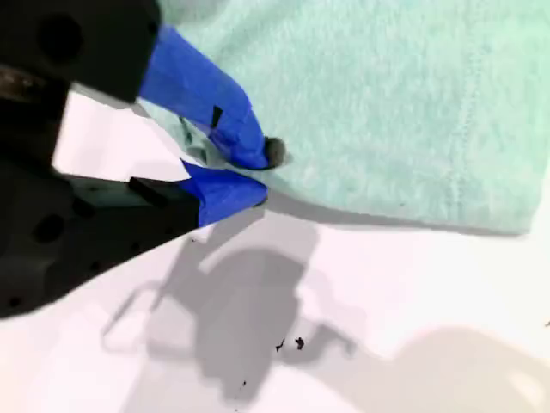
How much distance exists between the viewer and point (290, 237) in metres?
0.116

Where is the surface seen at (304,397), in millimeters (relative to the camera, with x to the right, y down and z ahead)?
(3, 59, 102)

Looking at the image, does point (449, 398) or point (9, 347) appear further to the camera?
point (9, 347)

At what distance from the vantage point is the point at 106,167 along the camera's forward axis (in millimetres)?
157

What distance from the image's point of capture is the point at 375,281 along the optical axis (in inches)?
3.99

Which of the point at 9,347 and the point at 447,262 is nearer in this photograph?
the point at 447,262

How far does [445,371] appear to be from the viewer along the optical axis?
3.55 inches

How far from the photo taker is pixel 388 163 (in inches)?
3.95

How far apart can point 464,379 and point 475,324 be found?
1.4cm

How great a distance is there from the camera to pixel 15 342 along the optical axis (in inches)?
6.17

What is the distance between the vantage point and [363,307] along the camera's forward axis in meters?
0.101

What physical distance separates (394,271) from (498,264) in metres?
0.024

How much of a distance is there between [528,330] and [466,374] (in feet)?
0.059

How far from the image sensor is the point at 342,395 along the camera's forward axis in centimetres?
9.8

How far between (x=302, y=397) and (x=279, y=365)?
0.42 inches

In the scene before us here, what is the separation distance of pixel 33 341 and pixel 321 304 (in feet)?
0.409

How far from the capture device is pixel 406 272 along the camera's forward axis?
3.88 inches

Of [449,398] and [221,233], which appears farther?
[221,233]

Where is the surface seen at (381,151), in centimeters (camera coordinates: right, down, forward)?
(2.4, -1.4, 10.2)

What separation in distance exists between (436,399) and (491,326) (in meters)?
0.023

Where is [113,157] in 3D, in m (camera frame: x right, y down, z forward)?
(-0.076, -0.020, 0.157)
